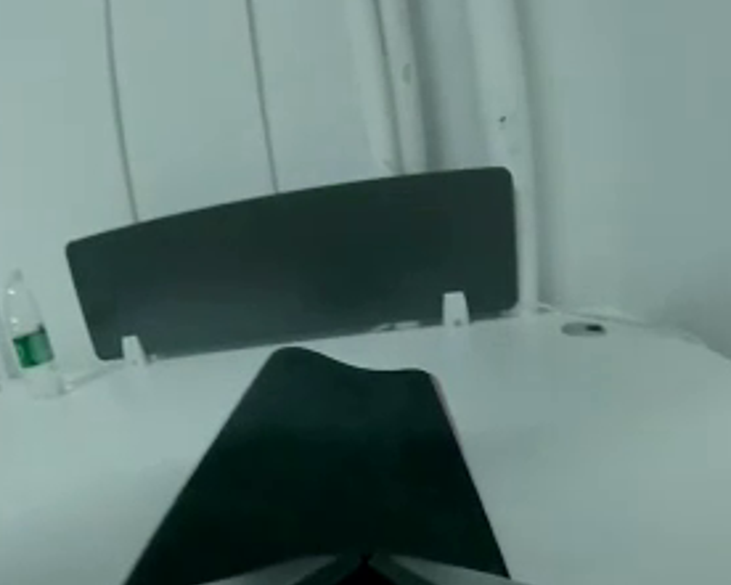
Need the closer of the spot at 507,72 and the spot at 88,191 to the camera.
Answer: The spot at 507,72
Camera-wise, the spot at 194,25 or the spot at 618,146, which is closer?
Answer: The spot at 618,146
The spot at 168,210 or the spot at 329,258, farther from camera?
Answer: The spot at 168,210
The spot at 401,157 is how far from the camera?
Answer: About 66.1cm
What's the spatial distance between the spot at 329,258 and the spot at 194,25?
Answer: About 54.3cm
